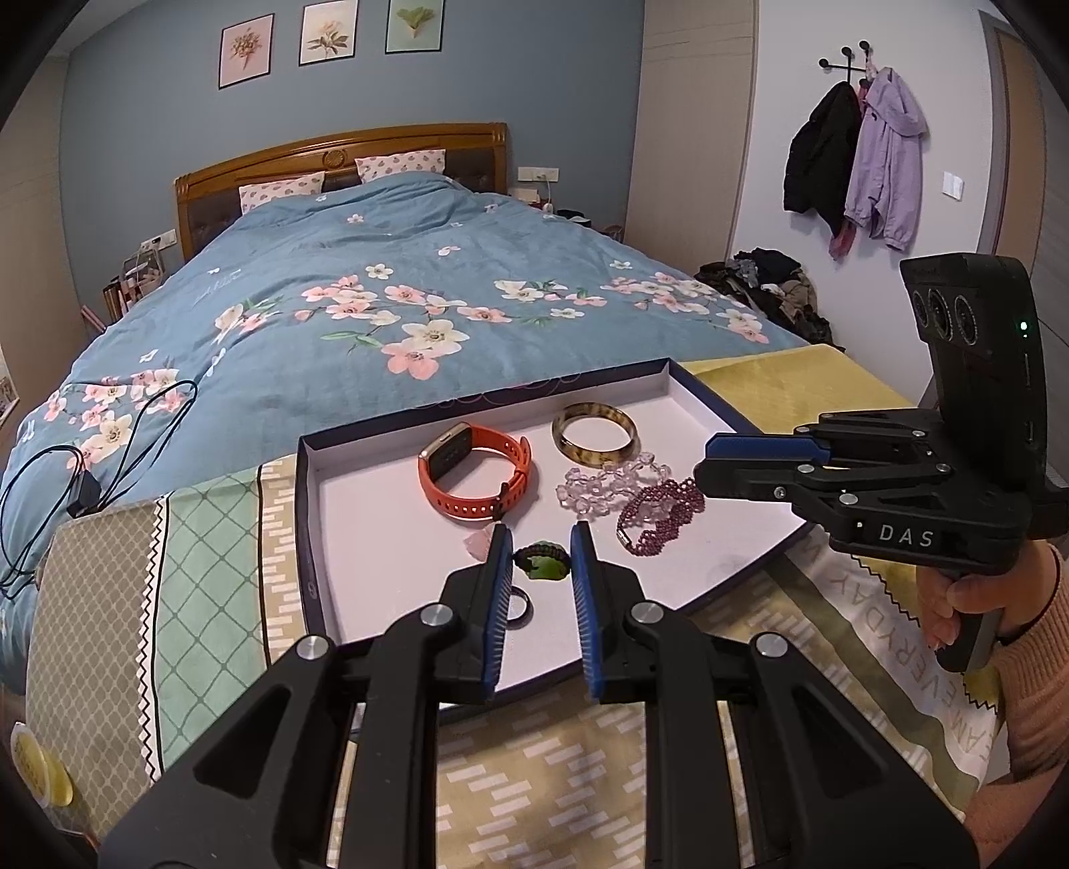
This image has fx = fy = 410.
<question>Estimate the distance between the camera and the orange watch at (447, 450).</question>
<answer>Its depth is about 25.0 centimeters.</answer>
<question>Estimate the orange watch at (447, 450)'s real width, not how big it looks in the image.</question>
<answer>6.6 centimeters wide.</answer>
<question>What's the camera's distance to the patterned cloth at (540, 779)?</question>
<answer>Roughly 12.4 centimeters.</answer>
